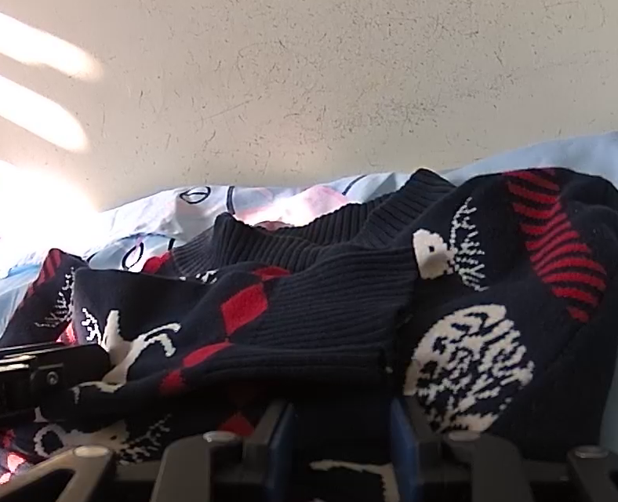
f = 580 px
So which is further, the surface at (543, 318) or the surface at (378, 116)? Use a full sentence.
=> From the camera's viewpoint, the farther of the surface at (543, 318) and the surface at (378, 116) is the surface at (378, 116).
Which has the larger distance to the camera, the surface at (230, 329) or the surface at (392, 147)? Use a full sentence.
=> Between the surface at (230, 329) and the surface at (392, 147), the one lying at greater depth is the surface at (392, 147).
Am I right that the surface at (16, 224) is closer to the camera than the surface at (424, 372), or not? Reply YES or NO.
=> NO.
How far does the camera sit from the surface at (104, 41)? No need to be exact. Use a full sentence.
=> Relative to the camera, the surface at (104, 41) sits at a depth of 17 inches.
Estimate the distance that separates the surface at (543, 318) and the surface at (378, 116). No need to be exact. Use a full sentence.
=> The straight-line distance between the surface at (543, 318) and the surface at (378, 116) is 10 inches.
